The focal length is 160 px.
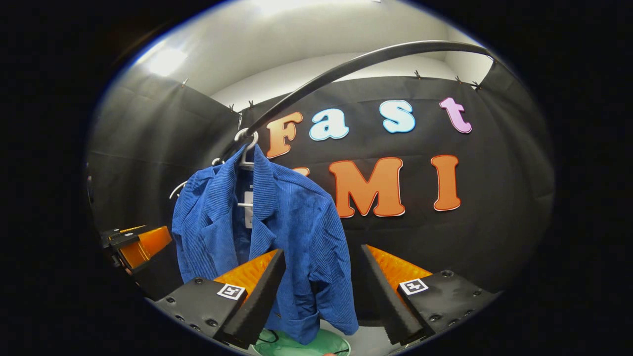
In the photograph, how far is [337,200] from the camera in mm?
823

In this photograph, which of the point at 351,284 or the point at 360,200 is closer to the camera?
the point at 351,284

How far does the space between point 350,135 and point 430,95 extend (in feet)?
2.110

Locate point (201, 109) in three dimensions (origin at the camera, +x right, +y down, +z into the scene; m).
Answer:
(-0.857, -0.606, 0.796)

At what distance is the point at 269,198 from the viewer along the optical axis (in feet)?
0.929

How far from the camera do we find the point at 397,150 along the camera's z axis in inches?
28.24

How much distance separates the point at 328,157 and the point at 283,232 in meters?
0.649

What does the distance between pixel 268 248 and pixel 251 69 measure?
2.404m

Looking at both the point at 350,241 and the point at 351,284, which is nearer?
the point at 351,284

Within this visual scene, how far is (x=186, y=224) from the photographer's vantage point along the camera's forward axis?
26.6 cm

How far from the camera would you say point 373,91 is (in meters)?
0.807

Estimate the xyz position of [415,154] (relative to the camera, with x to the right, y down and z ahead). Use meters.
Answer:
(0.488, -0.157, 0.679)

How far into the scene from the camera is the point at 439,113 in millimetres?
628

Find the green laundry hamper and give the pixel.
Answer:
[301, 343]

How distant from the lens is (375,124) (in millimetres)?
777

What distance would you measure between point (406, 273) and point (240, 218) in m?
0.347

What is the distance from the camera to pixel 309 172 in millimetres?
900

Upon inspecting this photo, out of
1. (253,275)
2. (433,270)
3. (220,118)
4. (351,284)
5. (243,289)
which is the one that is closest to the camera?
(243,289)
